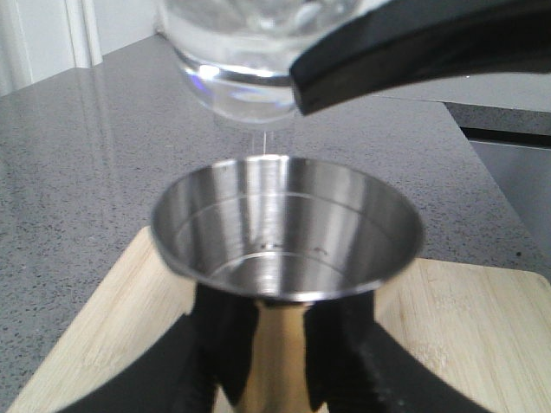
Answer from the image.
straight-line distance the surface at (268, 273) to the surface at (229, 297): 0.047 meters
the surface at (515, 305) distance from viewpoint: 0.264 meters
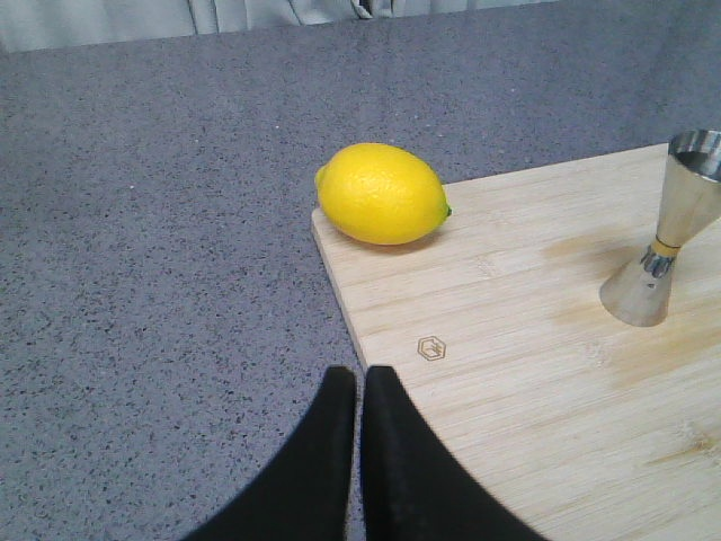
straight-line distance the surface at (610, 58) to the surface at (213, 178): 0.458 meters
the surface at (610, 58) distance from viewpoint: 0.623 meters
